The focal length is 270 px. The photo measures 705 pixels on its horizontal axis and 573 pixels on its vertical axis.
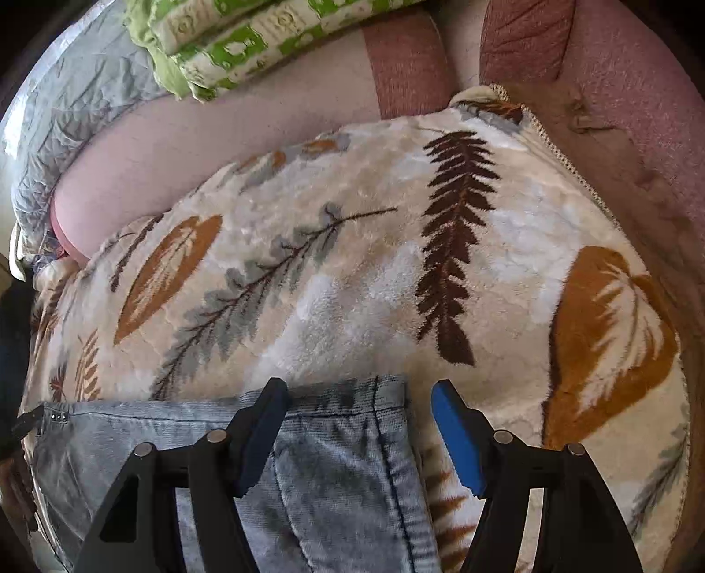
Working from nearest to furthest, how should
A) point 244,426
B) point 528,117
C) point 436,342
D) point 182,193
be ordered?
1. point 244,426
2. point 436,342
3. point 528,117
4. point 182,193

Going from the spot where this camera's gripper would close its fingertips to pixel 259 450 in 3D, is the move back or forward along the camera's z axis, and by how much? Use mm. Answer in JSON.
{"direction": "back", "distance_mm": 49}

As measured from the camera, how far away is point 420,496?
0.328ft

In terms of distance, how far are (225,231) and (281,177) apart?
0.251ft

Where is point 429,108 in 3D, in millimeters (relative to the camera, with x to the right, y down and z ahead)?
(89, -249, 258)

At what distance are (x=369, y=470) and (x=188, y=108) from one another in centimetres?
38.8

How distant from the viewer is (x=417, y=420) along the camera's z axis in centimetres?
12.6

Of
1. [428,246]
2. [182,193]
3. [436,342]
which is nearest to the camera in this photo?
[436,342]

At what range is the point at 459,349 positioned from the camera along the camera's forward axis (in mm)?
136

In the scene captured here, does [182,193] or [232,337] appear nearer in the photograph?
[232,337]

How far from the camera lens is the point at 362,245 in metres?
0.170

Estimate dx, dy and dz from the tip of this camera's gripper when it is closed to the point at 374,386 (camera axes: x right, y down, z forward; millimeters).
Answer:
(7, -1, -6)

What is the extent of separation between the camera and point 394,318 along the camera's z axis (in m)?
0.150

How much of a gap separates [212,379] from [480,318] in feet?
0.555

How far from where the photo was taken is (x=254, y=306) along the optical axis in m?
0.171

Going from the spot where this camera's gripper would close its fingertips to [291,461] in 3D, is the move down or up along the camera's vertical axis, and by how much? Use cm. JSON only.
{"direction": "down", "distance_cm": 3.7}

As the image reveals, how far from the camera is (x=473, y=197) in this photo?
17.6cm

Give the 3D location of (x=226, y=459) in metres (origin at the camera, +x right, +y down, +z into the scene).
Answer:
(-0.039, 0.045, 0.066)

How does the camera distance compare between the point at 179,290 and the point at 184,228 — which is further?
the point at 184,228

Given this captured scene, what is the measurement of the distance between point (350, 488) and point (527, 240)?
178 millimetres

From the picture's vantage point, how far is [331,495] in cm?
10.7

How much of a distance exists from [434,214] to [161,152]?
0.355 meters

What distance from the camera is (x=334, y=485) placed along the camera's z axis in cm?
10.9

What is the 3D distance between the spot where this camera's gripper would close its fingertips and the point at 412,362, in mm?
31

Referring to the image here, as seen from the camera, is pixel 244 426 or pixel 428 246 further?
pixel 428 246

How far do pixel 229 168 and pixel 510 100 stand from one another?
0.356 metres

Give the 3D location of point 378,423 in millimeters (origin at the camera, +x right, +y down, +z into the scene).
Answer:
(10, 51, 116)
